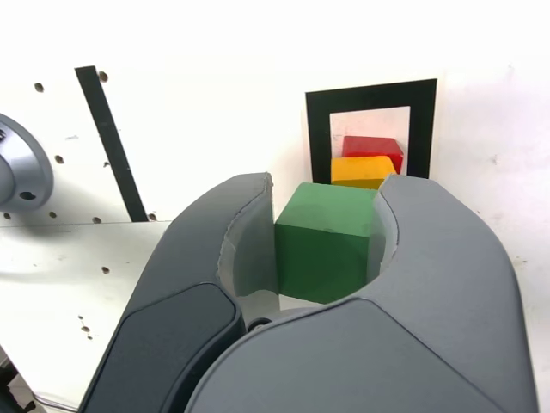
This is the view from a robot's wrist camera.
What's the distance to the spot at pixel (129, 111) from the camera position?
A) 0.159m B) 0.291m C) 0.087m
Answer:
B
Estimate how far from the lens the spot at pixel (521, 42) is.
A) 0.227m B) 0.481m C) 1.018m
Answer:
A
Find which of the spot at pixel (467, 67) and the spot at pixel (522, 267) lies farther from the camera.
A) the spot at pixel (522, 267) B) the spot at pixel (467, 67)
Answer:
A
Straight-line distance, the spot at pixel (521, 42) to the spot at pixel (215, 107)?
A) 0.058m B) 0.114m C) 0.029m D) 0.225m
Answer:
D
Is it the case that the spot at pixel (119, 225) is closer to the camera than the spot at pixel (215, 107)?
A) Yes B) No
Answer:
B
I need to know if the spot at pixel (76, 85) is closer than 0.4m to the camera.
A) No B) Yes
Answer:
B
